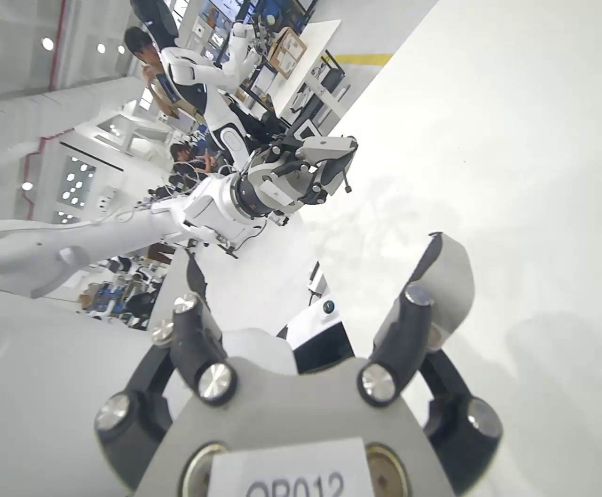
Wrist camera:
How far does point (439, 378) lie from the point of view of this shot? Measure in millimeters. Looks like 76 mm.
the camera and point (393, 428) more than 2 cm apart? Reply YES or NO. YES.
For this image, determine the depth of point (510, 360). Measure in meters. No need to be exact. Close to 0.19 m.
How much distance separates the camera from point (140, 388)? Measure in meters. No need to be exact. Estimated at 0.07 m.
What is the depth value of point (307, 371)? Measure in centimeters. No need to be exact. 74 cm, roughly.
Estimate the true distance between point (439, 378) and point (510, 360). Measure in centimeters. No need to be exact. Best guess: 18 cm.
